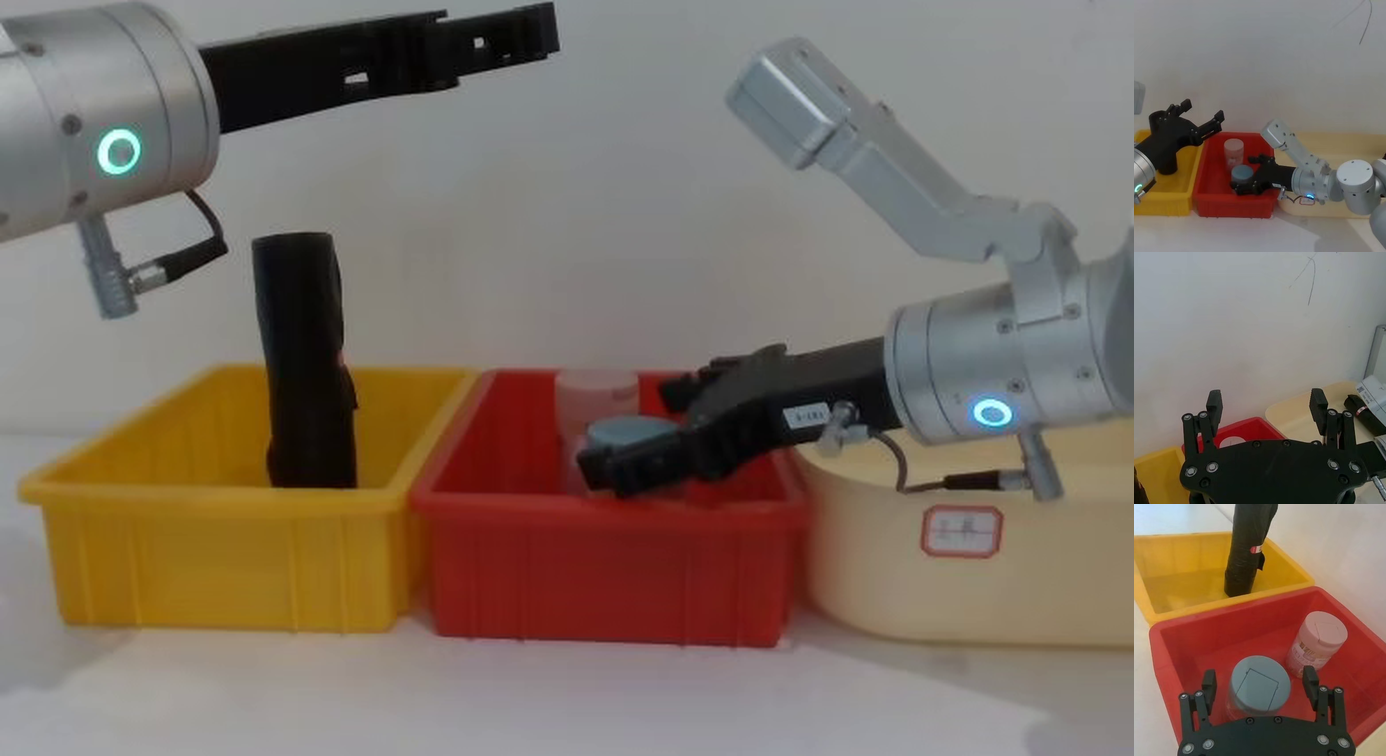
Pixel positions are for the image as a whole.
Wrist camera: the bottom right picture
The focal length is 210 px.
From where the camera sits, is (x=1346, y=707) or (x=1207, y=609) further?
(x=1346, y=707)

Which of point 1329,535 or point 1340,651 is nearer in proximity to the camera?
point 1340,651

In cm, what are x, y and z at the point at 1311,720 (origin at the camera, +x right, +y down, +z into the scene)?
(5.9, 10.3, 23.6)

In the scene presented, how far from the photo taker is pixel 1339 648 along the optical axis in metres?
0.225

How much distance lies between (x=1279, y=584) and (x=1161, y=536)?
0.657 feet

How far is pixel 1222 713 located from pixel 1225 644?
0.086 meters

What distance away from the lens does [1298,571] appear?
325 millimetres

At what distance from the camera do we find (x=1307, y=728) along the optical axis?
110 mm

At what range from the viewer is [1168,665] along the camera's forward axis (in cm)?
17.0

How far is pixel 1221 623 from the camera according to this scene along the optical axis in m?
0.234

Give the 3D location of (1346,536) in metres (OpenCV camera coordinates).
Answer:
(0.137, -0.148, 0.330)

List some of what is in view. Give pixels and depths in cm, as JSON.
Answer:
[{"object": "blue-lidded jar", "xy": [1256, 685], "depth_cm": 16.1}, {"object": "pink-lidded jar", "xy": [1315, 641], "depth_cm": 21.7}]

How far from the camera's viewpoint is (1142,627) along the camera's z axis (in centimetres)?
26.9

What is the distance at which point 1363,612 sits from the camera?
0.343m

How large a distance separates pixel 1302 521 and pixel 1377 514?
5.36 inches

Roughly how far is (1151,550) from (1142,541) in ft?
0.054

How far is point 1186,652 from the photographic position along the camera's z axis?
9.25 inches

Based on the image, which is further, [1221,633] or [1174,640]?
[1221,633]
